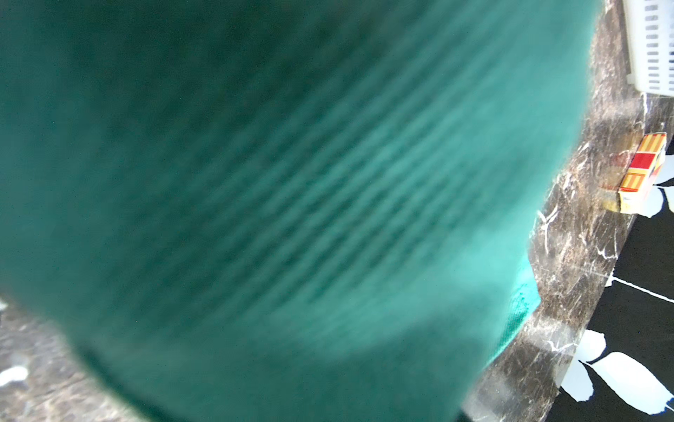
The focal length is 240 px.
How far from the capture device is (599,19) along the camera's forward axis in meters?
0.200

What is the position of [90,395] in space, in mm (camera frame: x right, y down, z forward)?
(-83, 61, 81)

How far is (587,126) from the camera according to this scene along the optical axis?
241 millimetres

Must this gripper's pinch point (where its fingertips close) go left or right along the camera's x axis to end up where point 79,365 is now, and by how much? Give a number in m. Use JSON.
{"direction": "left", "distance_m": 0.084}

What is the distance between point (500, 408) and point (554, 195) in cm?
26.6

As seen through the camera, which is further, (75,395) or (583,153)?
(583,153)

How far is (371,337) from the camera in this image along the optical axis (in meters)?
0.062

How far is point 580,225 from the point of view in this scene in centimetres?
30.3

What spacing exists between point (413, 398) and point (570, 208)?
33.1cm

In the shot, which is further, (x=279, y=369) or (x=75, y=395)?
(x=75, y=395)

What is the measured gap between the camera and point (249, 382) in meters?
0.067

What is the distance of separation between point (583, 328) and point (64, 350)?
690mm

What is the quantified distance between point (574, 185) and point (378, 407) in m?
0.324

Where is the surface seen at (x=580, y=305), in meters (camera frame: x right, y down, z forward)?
(0.420, 0.157, 0.398)

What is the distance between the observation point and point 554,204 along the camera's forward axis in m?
0.244

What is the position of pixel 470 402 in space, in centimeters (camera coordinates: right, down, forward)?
(14.8, 19.7, 25.3)

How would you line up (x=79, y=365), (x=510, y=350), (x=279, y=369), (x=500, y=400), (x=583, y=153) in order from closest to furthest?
(x=279, y=369)
(x=79, y=365)
(x=583, y=153)
(x=510, y=350)
(x=500, y=400)

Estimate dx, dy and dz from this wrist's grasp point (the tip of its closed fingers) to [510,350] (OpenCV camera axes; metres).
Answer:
(0.210, 0.109, 0.183)

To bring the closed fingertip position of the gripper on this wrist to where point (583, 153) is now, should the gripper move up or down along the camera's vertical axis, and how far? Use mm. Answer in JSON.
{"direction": "up", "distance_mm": 103}

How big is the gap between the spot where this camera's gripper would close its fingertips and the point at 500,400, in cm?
34.7

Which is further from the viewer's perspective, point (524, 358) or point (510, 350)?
point (524, 358)

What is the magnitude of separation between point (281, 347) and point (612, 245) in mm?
613

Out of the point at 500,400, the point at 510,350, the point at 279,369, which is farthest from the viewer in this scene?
the point at 500,400

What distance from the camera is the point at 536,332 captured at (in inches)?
12.29

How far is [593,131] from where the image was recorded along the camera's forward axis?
25.2cm

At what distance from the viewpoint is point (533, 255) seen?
9.72 inches
